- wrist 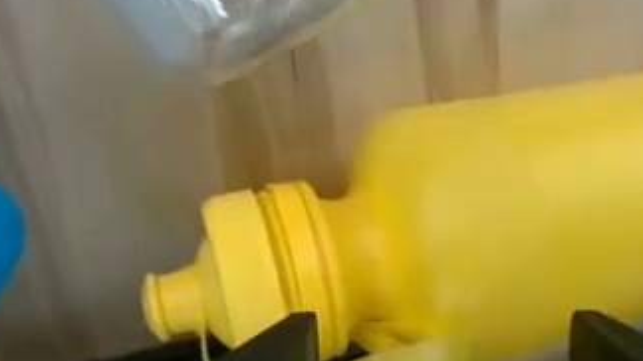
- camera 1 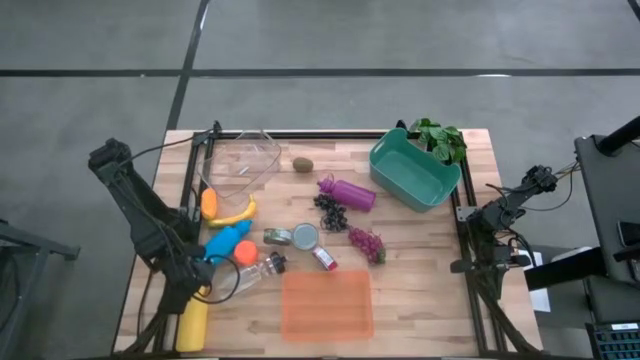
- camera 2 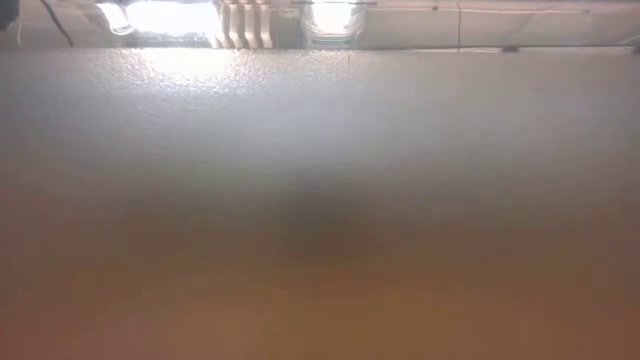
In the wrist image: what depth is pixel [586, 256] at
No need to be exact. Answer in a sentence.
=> Seen from the camera, pixel [586, 256] lies at a depth of 6 inches.
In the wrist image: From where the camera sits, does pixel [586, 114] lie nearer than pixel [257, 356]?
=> no
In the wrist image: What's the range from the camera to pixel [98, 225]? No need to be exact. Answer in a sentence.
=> The distance between the lens and pixel [98, 225] is 7 inches.
